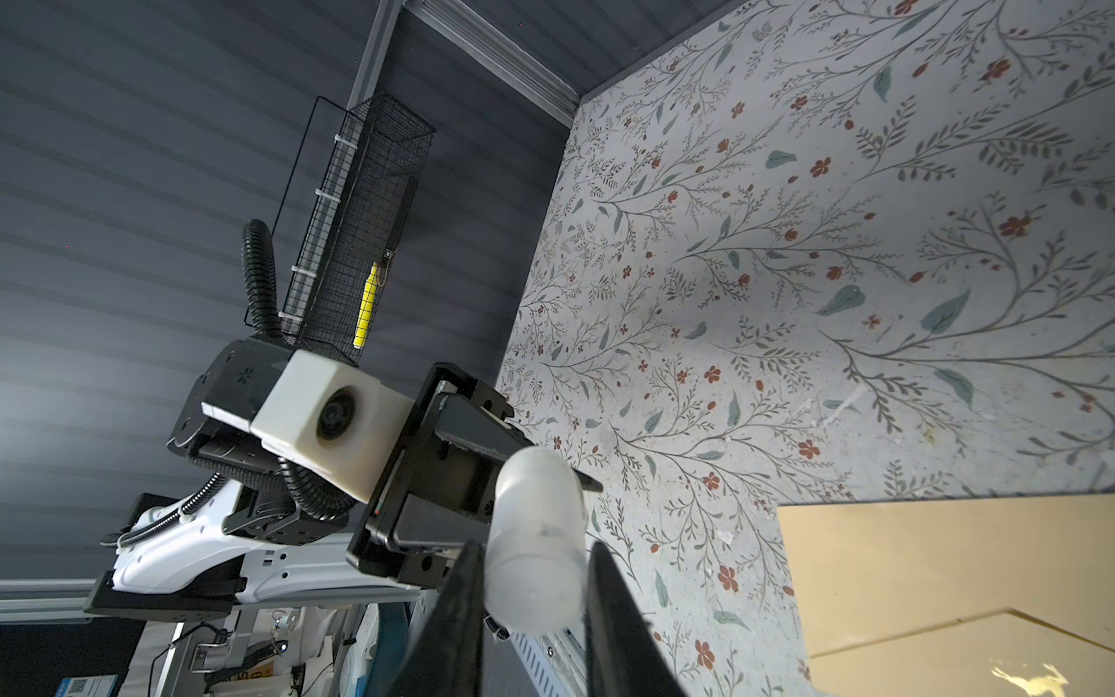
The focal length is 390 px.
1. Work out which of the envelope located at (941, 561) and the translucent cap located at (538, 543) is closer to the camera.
translucent cap
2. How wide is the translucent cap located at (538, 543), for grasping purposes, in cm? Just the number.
2
